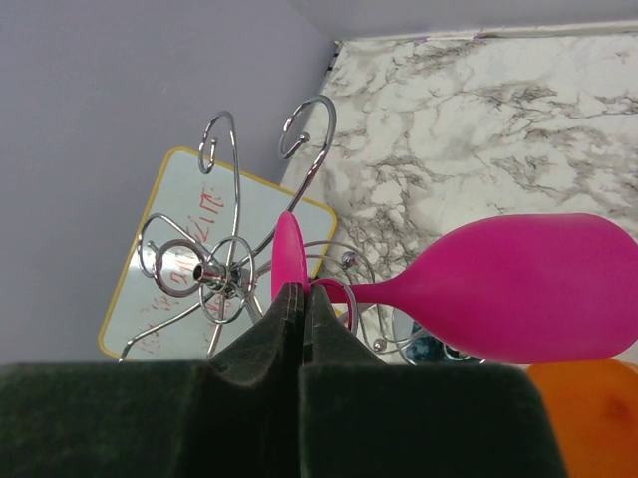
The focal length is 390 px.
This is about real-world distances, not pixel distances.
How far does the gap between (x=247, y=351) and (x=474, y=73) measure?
573 mm

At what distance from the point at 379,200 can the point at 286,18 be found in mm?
420

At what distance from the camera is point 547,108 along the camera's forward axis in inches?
18.03

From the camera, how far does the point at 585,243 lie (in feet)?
0.574

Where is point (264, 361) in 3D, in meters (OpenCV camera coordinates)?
(-0.011, 0.023, 0.075)

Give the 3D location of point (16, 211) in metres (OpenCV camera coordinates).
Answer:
(-0.468, -0.046, 0.590)

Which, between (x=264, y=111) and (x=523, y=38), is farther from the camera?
(x=264, y=111)

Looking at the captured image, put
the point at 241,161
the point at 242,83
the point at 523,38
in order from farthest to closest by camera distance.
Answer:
the point at 241,161, the point at 242,83, the point at 523,38

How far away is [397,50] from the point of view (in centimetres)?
65.7

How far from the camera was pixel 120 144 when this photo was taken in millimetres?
644

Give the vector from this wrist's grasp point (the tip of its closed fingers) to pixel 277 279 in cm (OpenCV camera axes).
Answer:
(-1.5, -0.2, 3.8)

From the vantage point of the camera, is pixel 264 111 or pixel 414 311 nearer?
pixel 414 311

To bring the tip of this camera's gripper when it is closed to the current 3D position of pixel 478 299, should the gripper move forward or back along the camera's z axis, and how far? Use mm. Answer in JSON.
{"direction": "forward", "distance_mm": 23}

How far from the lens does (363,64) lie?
70.9 cm

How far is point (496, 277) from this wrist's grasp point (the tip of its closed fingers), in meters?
0.086

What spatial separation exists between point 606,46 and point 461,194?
0.221 meters

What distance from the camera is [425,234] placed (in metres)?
0.531

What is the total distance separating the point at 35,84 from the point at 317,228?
457mm

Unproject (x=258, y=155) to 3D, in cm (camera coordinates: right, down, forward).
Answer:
(-13.1, -17.7, 80.5)

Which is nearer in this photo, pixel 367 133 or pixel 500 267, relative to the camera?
pixel 500 267

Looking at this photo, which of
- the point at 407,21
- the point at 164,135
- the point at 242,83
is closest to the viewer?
the point at 407,21

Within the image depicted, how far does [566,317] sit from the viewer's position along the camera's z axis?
16.9cm

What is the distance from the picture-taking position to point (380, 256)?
0.575 m

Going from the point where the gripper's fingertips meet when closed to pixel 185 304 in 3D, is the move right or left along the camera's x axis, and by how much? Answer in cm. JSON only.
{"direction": "left", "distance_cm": 20.9}

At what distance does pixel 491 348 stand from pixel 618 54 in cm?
42.7

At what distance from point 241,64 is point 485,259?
0.679 meters

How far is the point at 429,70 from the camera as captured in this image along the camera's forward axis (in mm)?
598
